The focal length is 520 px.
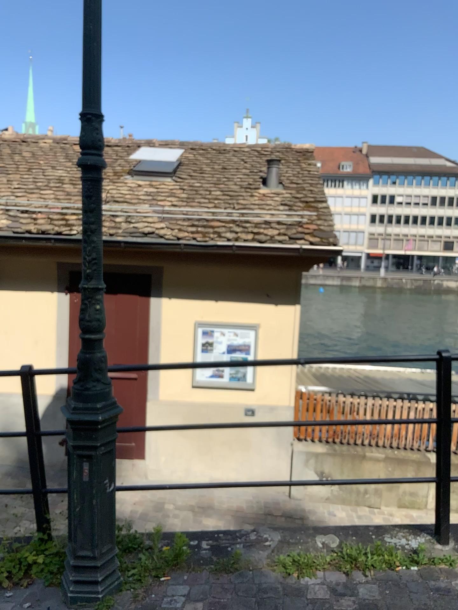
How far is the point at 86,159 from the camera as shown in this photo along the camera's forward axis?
1963mm

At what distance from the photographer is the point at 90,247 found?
82.4 inches

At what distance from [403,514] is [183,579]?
1.21 meters

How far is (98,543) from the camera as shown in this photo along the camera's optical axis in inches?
88.3

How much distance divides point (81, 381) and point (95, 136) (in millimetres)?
987

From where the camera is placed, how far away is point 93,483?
7.21 feet

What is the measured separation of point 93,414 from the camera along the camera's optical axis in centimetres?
216

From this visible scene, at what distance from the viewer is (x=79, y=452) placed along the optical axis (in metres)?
2.16

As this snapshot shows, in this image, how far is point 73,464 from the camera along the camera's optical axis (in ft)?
7.11

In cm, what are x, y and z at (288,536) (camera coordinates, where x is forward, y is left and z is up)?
(264, -30, -119)

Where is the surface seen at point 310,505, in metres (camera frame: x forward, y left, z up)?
(2.89, -0.45, -1.13)

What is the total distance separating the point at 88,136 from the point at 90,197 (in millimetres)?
247

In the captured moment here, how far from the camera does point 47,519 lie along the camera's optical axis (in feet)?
8.68

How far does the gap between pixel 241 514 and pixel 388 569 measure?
2.69ft

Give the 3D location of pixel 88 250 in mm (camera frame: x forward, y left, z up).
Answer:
(2090, 574, 215)

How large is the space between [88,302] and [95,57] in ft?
3.04

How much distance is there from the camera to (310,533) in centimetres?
265
